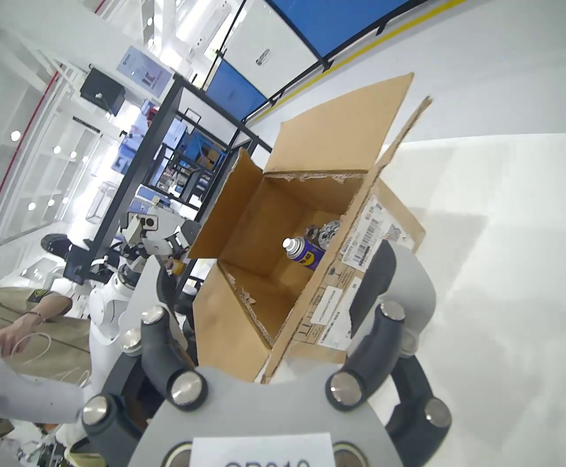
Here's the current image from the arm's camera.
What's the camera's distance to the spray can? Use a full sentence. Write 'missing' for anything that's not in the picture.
In this image, the depth of the spray can is roughly 37.4 cm.
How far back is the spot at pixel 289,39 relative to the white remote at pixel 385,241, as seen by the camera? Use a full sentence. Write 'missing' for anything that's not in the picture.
missing
